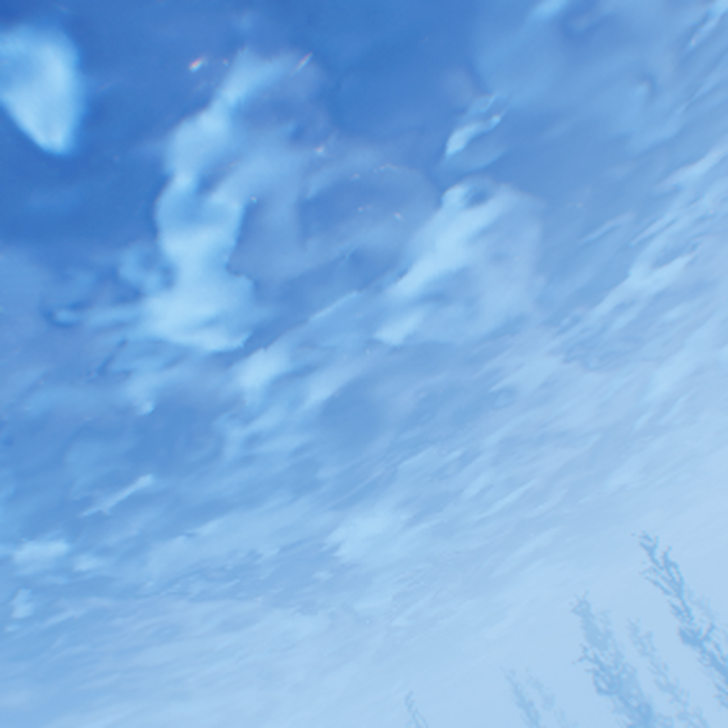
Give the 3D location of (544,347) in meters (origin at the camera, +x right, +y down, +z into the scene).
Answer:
(4.65, -0.25, 21.44)

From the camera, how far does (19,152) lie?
10404 millimetres

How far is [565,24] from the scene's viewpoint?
13.0m

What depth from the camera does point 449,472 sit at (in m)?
25.5

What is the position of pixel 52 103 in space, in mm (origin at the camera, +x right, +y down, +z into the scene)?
(-3525, -2812, 10160)

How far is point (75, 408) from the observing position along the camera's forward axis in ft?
47.6

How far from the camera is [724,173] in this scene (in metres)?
18.7

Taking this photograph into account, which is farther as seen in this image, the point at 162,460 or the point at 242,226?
the point at 162,460

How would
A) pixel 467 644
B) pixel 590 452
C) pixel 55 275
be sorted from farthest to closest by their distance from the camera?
pixel 467 644
pixel 590 452
pixel 55 275

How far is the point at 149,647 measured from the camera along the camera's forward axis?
83.9ft

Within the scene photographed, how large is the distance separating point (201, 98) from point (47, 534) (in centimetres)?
1040

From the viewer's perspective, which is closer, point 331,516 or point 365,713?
point 331,516

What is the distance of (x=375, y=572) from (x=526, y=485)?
6616 mm

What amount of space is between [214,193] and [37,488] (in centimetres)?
723

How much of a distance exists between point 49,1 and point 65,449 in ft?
27.1

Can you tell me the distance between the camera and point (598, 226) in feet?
59.0

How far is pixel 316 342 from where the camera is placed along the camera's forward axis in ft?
53.7

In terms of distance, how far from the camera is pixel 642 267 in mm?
20432

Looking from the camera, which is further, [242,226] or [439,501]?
[439,501]

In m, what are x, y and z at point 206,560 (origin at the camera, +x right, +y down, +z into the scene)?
(-4.36, 5.52, 22.15)

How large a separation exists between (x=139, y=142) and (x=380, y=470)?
13477mm

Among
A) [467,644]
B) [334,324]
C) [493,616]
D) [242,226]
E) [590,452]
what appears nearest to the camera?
[242,226]

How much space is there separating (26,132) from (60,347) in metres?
3.86
